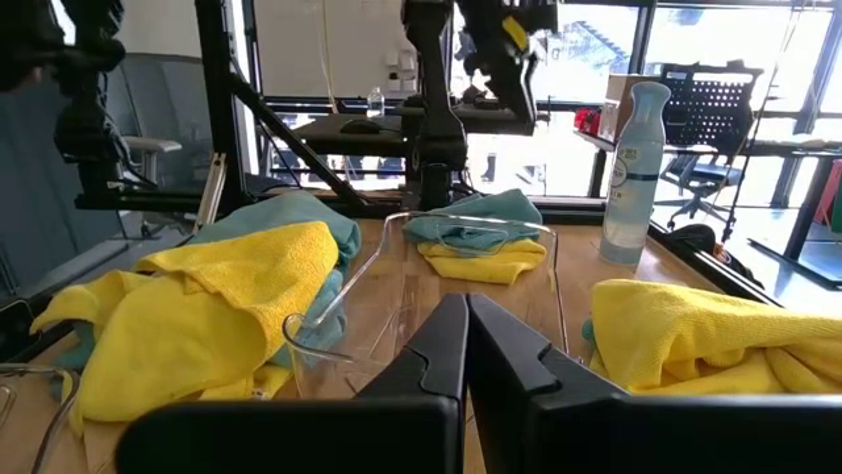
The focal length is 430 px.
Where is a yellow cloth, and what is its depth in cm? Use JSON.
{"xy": [497, 267], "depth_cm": 53.7}
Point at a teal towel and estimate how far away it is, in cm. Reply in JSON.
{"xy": [507, 206], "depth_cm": 62.4}
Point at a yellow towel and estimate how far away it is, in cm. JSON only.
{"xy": [186, 321], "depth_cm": 33.4}
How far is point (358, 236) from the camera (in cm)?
60.2
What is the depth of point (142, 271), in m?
0.444
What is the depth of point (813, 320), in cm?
29.6
